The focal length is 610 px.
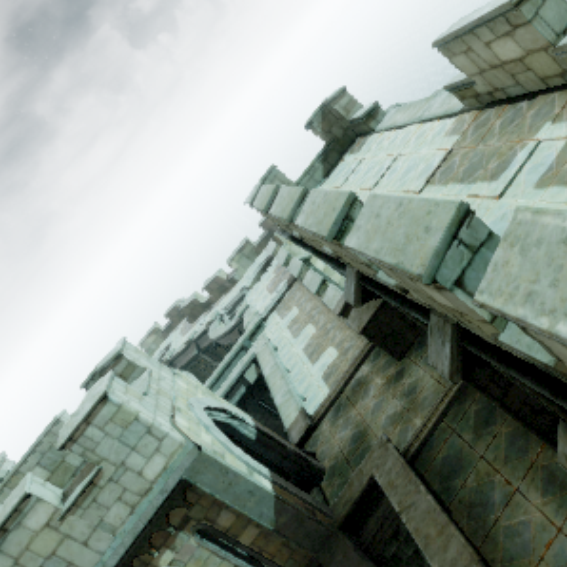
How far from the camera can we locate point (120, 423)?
12614mm

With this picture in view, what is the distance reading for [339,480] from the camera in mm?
16119

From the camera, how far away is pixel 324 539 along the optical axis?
44.7ft

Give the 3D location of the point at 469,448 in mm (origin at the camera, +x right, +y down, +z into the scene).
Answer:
(3832, 3286, 12471)

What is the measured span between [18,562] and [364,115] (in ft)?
37.9

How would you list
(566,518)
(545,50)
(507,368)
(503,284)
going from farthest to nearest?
(566,518), (545,50), (507,368), (503,284)

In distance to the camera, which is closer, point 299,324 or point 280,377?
point 280,377

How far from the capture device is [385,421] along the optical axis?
15845 millimetres

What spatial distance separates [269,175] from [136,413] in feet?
23.0

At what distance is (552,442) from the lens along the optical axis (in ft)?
33.6

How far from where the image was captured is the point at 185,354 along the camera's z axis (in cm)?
4624

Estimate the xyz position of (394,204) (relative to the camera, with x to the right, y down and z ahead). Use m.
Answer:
(1.03, -0.73, 5.40)

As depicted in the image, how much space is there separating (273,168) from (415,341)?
6.19 meters

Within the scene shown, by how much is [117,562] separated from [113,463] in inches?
73.6

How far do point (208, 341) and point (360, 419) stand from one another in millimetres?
27960

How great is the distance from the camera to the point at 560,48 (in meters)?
6.50

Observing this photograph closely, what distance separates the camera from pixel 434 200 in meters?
4.57

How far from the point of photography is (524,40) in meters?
6.87

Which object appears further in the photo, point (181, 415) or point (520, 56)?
point (181, 415)

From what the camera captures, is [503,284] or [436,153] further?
[436,153]

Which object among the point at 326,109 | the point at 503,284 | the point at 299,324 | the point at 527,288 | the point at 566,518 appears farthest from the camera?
the point at 299,324

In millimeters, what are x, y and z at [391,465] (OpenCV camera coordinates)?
(2373, 3760, 13331)

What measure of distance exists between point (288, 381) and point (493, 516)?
40.5ft
